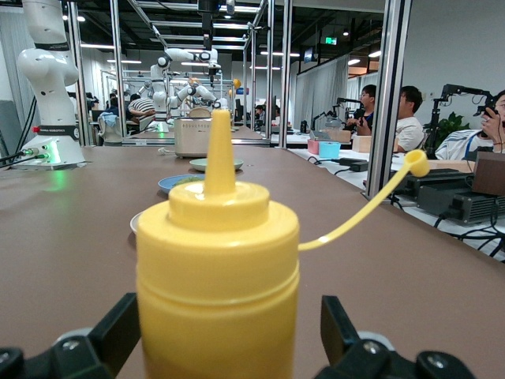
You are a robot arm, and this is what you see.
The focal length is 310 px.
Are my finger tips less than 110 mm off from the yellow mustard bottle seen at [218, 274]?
Yes.

